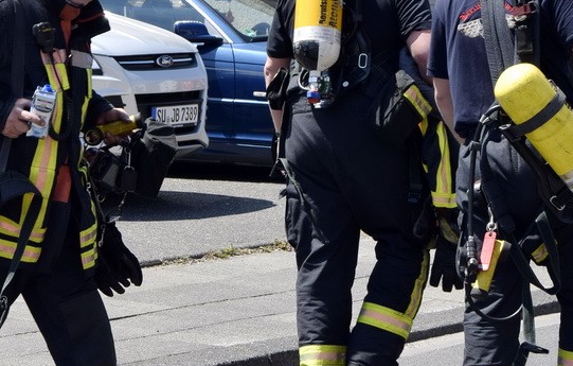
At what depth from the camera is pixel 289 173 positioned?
38.5 feet

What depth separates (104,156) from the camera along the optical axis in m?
10.4

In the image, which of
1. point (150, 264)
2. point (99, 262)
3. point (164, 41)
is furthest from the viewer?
point (164, 41)

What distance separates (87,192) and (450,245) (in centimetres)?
183

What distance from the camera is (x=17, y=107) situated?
963cm

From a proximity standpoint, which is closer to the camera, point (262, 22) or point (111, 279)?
point (111, 279)

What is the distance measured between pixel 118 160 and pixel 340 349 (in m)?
1.54

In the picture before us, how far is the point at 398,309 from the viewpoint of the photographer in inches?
453

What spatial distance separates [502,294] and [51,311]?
1521mm

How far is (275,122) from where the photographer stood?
12.0 metres

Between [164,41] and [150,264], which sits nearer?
[150,264]

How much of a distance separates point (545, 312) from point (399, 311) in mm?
4360

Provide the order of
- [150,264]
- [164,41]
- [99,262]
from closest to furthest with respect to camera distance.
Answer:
[99,262]
[150,264]
[164,41]

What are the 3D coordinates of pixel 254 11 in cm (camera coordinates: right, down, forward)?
(-25, -137, 2424)

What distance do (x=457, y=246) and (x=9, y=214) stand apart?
2.08 metres

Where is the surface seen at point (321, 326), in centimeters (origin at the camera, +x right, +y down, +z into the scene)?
(13, 54, 1146)

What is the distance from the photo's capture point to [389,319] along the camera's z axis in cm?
1146

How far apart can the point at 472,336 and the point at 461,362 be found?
3259mm

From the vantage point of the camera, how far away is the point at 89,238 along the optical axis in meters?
10.1

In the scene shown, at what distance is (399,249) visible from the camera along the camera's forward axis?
11.6 m

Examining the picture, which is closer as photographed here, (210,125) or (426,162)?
(426,162)

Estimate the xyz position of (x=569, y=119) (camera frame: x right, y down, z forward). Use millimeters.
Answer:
(881, -198, 9468)

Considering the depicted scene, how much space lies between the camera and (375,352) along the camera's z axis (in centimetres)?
1140
